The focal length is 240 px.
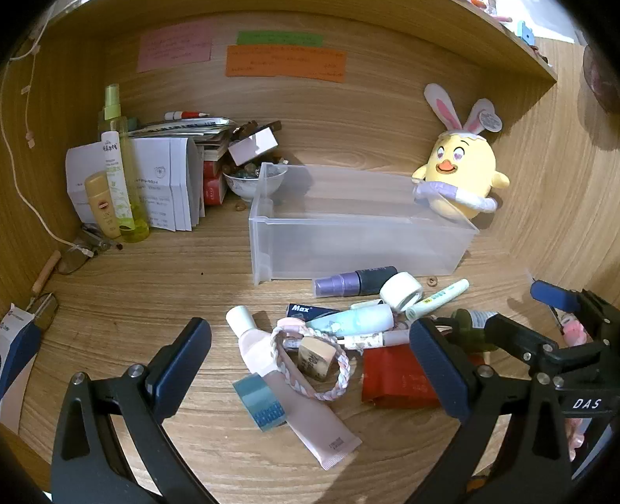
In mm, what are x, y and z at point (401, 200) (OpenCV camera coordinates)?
(154, -86, 380)

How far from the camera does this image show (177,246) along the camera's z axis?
27.9 cm

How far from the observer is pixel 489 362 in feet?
0.570

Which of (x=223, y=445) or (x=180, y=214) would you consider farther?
(x=180, y=214)

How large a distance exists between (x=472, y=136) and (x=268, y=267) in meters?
0.426

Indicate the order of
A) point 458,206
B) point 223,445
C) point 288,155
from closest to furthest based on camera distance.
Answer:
point 223,445, point 458,206, point 288,155

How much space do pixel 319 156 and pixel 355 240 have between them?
27.3 cm

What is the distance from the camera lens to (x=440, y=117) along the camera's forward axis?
0.388m

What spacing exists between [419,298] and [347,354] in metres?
0.096

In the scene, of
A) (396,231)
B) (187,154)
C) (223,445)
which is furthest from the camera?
(187,154)

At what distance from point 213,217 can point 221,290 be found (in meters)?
0.155

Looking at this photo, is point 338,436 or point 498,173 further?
point 498,173

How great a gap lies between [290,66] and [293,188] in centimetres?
22.6

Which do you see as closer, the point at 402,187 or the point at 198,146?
the point at 198,146

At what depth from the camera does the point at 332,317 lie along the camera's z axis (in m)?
0.190

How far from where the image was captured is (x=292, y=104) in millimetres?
368

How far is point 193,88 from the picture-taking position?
0.315 meters

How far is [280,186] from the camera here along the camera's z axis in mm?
343

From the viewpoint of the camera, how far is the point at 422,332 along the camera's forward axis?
96 mm

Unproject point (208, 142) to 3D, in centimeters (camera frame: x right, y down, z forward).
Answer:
(-14.0, -14.9, 28.5)

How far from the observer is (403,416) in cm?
14.2

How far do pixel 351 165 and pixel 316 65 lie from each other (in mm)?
212

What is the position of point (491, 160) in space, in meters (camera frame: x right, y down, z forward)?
(0.330, -0.166, 0.322)
